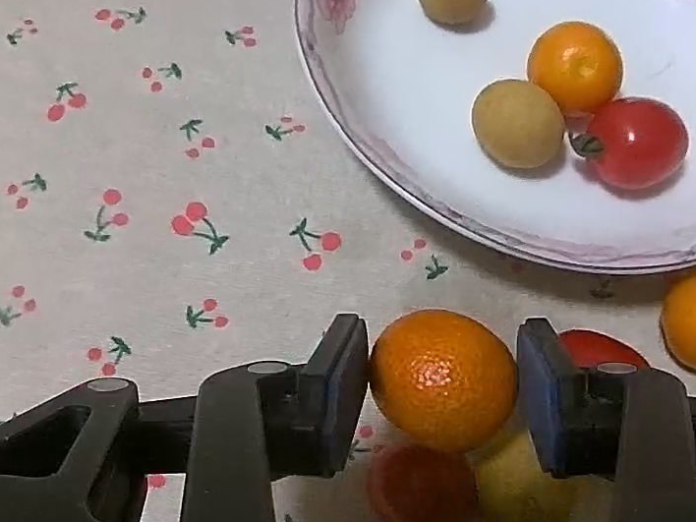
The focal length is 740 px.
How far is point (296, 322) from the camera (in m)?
0.21
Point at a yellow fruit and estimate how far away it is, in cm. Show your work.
Location: (517, 121)
Opposite edges: (472, 124), (563, 124)
Apparent size = 563 − 472 = 91 px
Real size ≈ 2.9 cm
Depth = focal length × real size ÷ apparent size = 740 × 2.9 ÷ 91 = 23.6 cm
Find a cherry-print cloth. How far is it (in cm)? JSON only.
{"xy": [58, 156], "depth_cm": 22.0}
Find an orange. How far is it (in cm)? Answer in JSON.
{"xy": [440, 374], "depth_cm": 14.1}
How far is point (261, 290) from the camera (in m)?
0.21
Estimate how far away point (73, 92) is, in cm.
23.3
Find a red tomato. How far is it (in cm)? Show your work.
Location: (632, 144)
Opposite edges: (600, 108), (669, 177)
Apparent size = √((669 − 600)² + (177 − 108)²) = 98 px
Real size ≈ 3.2 cm
Depth = focal length × real size ÷ apparent size = 740 × 3.2 ÷ 98 = 24.2 cm
